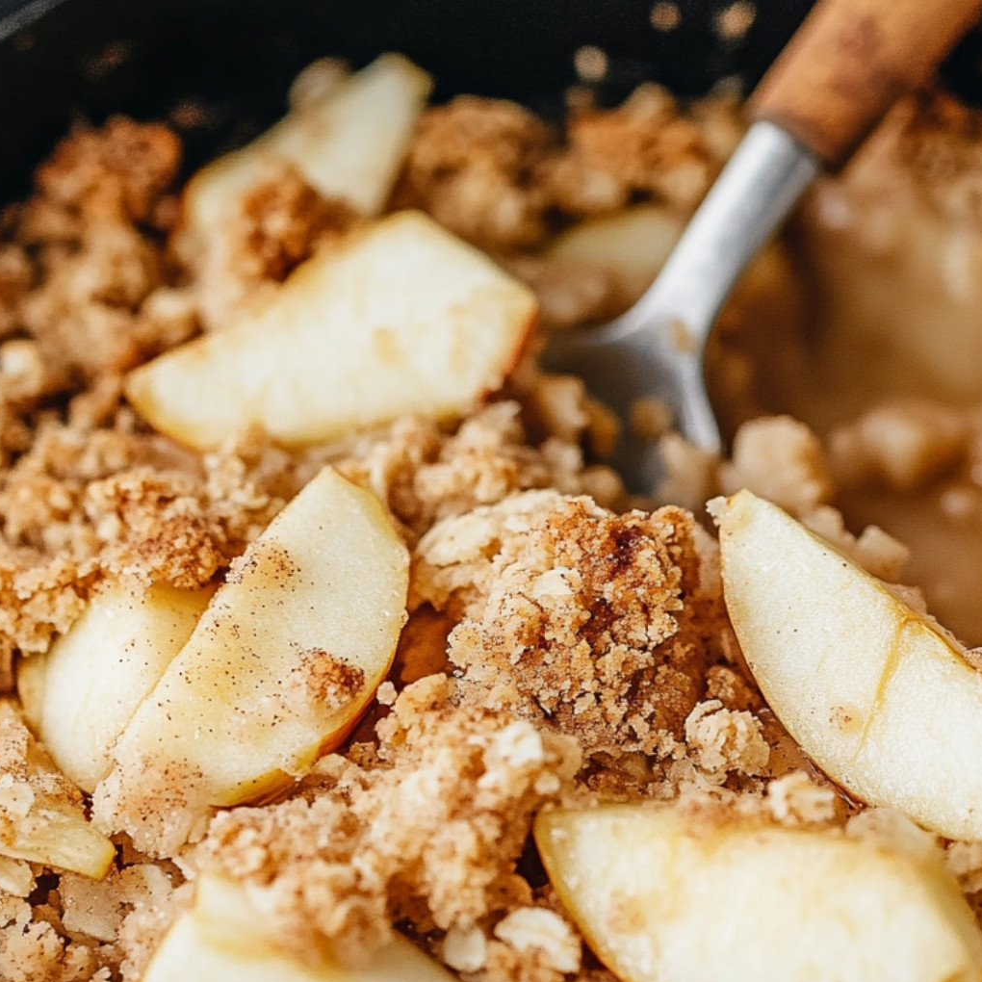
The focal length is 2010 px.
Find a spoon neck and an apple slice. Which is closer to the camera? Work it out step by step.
Spoon neck: at (726, 233), depth ≈ 36.7 cm
Apple slice: at (764, 924), depth ≈ 26.1 cm
Comparison: 26.1 < 36.7
Answer: apple slice
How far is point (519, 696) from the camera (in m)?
0.286
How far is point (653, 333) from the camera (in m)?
0.367
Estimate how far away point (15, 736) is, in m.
0.296
